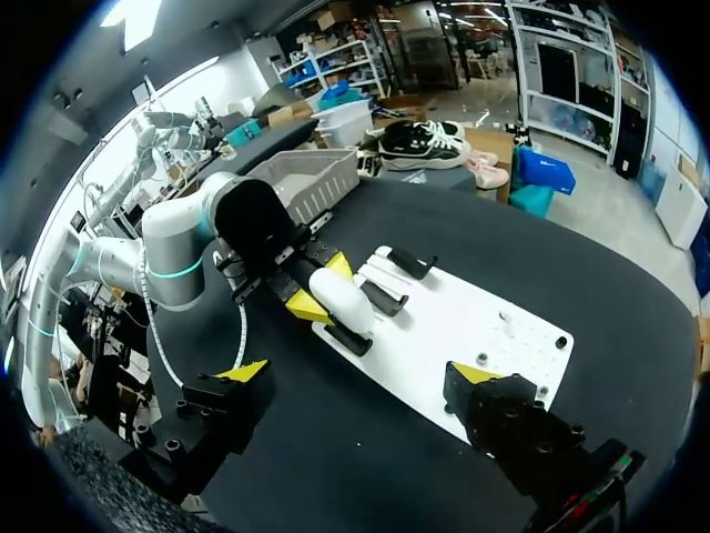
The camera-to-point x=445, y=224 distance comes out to 0.347 metres.
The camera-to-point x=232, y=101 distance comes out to 3.054 metres.
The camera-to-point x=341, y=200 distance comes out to 0.478 metres.
